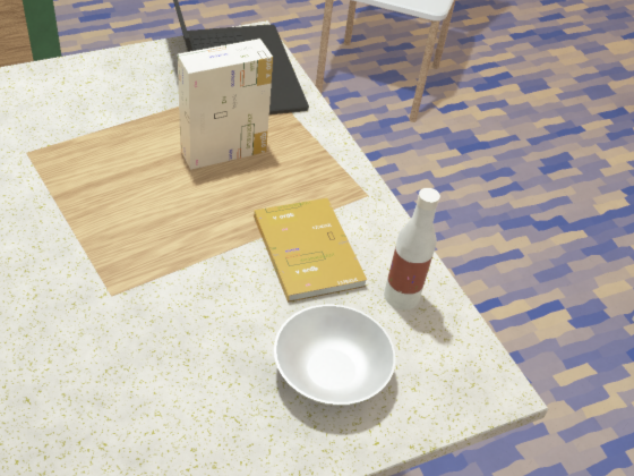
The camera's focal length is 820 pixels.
The book at (309, 249) and the bowl at (334, 355) sit about 0.21 metres from each other.
Looking through the camera, point (281, 278) is about 1.36 metres away.
The bottle at (413, 254) and point (191, 231) sit about 0.41 metres from each other.
By my estimate, the bottle at (413, 254) is 1.26 metres from the camera.
By my estimate, the bowl at (334, 355) is 1.28 metres from the camera.
The 3D distance between point (416, 295) and point (319, 265) comes to 0.17 metres.
